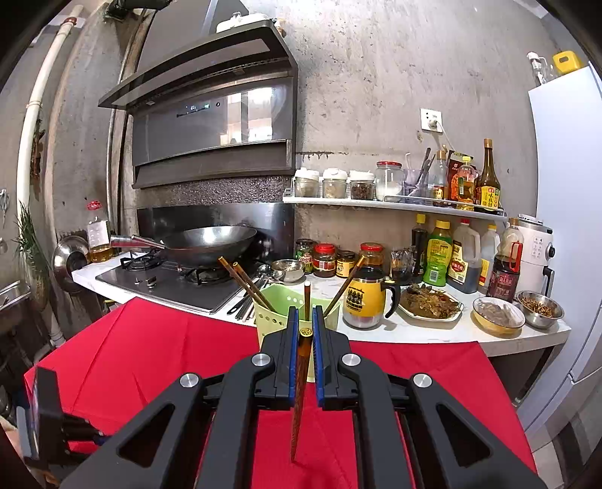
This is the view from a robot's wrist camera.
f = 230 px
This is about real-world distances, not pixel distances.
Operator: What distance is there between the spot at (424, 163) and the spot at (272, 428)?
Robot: 0.767 m
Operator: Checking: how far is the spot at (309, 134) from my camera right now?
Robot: 0.776 m
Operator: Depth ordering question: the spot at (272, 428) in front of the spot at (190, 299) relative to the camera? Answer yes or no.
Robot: yes
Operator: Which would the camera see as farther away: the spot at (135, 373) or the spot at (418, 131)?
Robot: the spot at (418, 131)
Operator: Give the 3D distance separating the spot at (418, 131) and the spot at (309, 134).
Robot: 0.412 m
